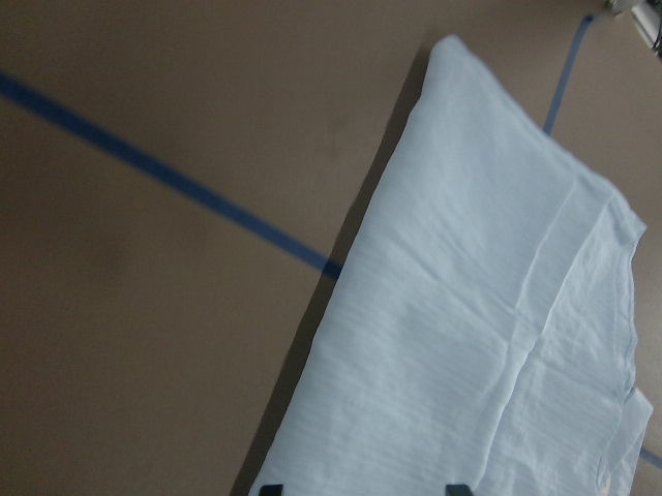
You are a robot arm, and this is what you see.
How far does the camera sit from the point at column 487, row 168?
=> Maybe 369mm.
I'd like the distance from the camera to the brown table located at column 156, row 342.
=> I'd say 239mm.
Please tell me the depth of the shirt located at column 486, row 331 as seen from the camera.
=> About 360mm from the camera.
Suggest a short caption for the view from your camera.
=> Pale cloth on a brown surface with blue lines
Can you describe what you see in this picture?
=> A pale, whitish piece of cloth that looks like a garment lies on a brown surface marked with blue lines.
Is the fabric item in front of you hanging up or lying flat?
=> lying flat
